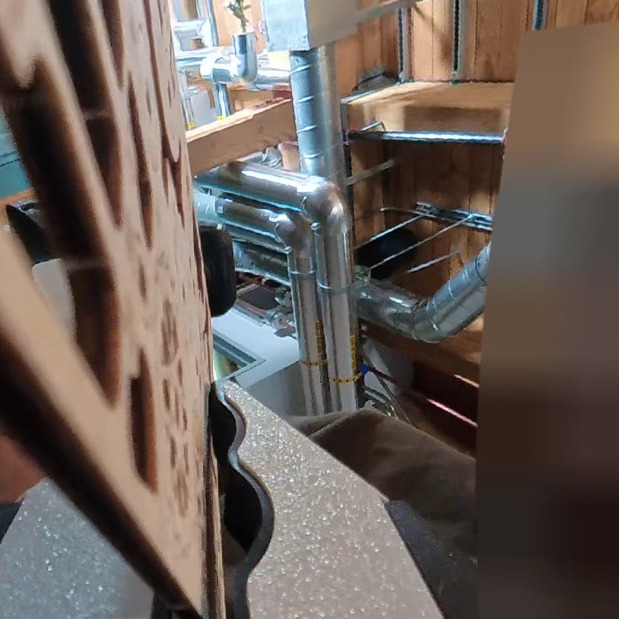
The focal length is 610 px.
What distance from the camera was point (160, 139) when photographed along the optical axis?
0.285 ft

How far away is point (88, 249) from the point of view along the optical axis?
4.8cm

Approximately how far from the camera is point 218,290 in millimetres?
300

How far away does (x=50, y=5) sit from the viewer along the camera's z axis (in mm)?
45

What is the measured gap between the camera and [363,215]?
3.948 meters

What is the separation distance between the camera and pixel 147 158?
7.4cm

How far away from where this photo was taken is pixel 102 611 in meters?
0.067

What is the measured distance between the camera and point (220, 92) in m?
4.175

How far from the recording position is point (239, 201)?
11.708 feet
